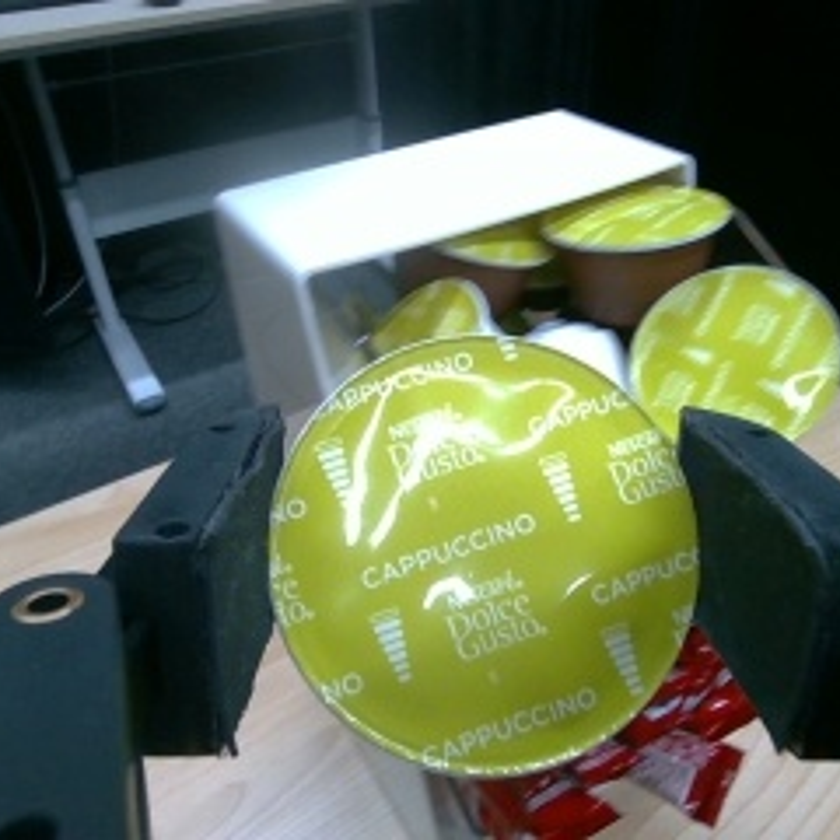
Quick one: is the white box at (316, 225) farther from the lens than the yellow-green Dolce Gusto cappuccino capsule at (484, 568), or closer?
farther
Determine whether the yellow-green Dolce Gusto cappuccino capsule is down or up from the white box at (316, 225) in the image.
down
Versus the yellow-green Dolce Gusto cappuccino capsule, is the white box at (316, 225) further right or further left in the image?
left
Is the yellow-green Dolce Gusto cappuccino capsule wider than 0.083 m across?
Nope.
